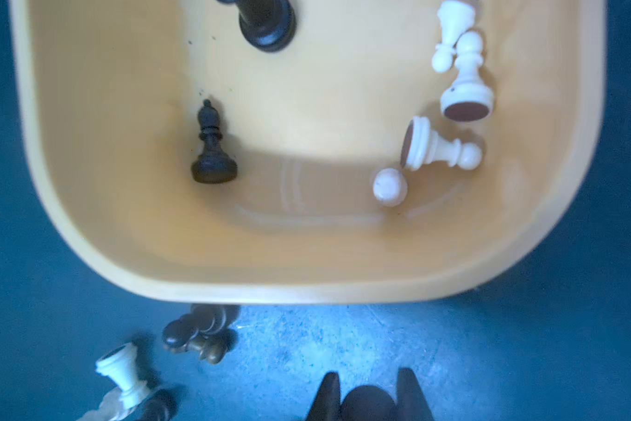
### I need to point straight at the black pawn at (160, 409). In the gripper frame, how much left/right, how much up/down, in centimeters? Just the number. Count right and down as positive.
-10.6, 7.3

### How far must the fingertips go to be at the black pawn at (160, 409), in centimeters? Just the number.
13.6

